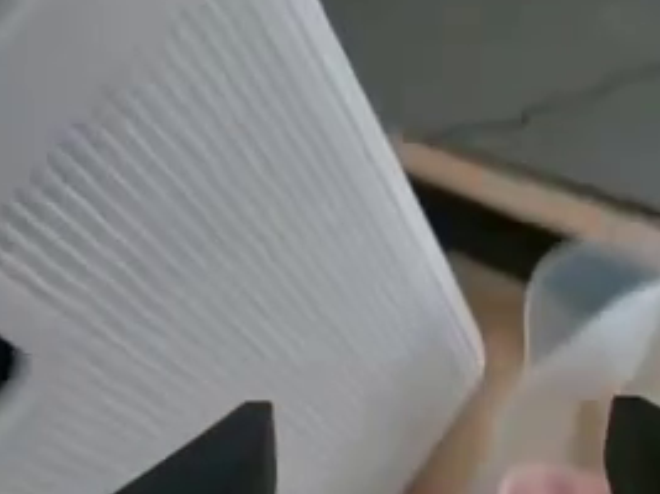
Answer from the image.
> is the spot at x=619, y=58 nearer to camera compared to the spot at x=8, y=235
No
> Pick the farther one: the spot at x=431, y=337 or the spot at x=389, y=65.
The spot at x=389, y=65
> farther from camera: the spot at x=273, y=250 or the spot at x=174, y=11?
The spot at x=273, y=250
> Can you estimate how far the spot at x=619, y=58 is from the spot at x=431, y=337?
About 142.9 centimeters
> Estimate depth: the spot at x=349, y=307.
About 21.4 centimeters
